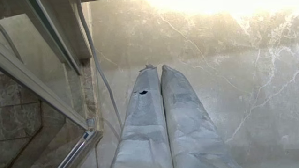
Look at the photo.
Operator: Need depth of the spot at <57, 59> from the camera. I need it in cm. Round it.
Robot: Maybe 49 centimetres.
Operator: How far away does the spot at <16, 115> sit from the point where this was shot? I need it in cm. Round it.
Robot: I'd say 67 centimetres.
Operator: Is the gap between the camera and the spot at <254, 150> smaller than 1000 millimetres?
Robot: Yes
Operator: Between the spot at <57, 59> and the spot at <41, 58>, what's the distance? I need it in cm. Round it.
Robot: That's roughly 12 centimetres.
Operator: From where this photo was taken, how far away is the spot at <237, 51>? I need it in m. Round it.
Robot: 0.78 metres or so.
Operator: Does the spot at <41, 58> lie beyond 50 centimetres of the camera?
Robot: No
